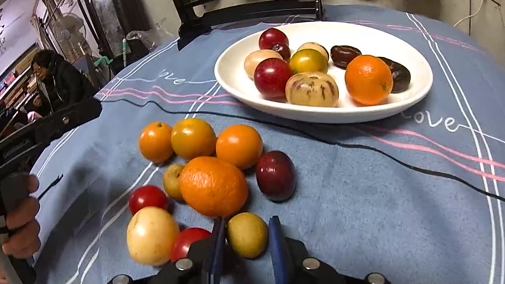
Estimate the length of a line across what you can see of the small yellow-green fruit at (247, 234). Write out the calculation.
Physical span ~ 2.7 cm
Edges: (247, 212), (247, 259)
Span in pixels = 259 - 212 = 47 px
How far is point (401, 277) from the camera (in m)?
0.086
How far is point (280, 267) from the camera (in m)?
0.079
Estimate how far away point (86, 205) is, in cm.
18.5
